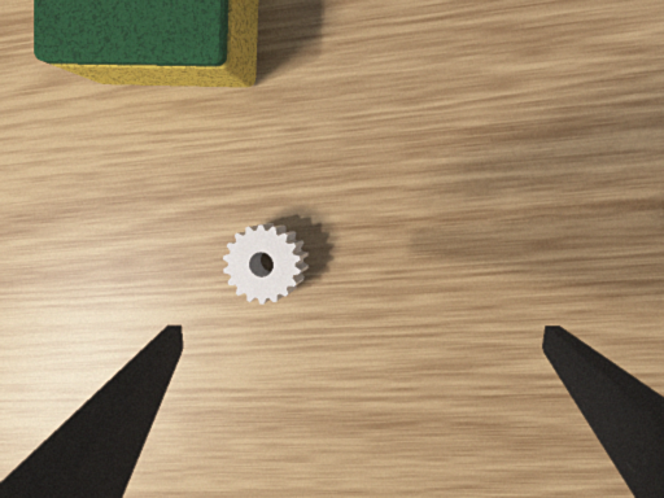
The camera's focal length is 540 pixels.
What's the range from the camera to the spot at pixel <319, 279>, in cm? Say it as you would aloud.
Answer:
twenty-one centimetres
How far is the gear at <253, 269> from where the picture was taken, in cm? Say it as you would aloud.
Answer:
twenty centimetres
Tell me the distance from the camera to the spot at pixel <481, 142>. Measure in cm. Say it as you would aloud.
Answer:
twenty centimetres
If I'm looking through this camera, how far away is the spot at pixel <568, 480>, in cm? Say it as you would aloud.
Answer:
twenty centimetres
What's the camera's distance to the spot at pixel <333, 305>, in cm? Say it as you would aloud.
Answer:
twenty-one centimetres
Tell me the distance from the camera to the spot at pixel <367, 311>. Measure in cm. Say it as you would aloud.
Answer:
twenty-one centimetres
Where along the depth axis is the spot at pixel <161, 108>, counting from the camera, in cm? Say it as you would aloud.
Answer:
twenty-two centimetres
